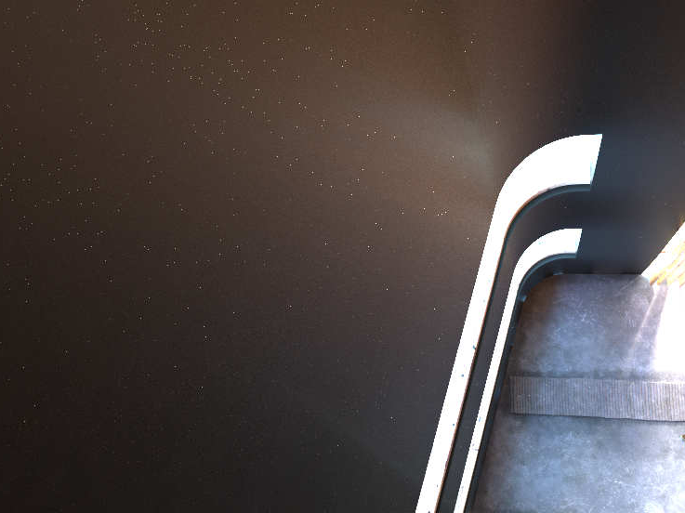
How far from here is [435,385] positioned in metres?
4.37

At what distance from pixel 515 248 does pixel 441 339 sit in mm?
3228

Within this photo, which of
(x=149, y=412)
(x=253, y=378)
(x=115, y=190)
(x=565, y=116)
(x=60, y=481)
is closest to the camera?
(x=115, y=190)

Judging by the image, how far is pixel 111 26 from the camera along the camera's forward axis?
889 millimetres

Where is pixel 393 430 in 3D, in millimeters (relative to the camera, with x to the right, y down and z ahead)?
(206, 687, 3461)

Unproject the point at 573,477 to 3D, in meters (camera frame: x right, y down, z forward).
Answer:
(2.84, 2.67, 10.69)

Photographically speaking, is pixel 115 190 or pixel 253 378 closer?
pixel 115 190

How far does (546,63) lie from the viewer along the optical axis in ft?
12.3

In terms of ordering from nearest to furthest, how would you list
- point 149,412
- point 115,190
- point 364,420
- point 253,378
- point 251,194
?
point 115,190
point 149,412
point 251,194
point 253,378
point 364,420

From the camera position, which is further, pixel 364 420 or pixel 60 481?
pixel 364 420

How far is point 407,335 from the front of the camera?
10.6 ft

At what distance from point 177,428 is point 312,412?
2.67 ft

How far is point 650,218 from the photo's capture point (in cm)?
729

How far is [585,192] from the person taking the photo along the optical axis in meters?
6.44

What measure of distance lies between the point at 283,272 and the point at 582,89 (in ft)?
9.94

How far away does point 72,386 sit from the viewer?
1.05 m

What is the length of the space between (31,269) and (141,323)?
29 centimetres

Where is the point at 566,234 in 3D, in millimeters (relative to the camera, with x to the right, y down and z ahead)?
(2981, -295, 10965)

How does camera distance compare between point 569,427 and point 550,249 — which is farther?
point 569,427

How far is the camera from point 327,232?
1881 millimetres

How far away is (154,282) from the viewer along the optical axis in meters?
1.17

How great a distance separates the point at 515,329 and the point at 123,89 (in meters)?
10.1

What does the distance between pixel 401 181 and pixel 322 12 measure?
104 cm
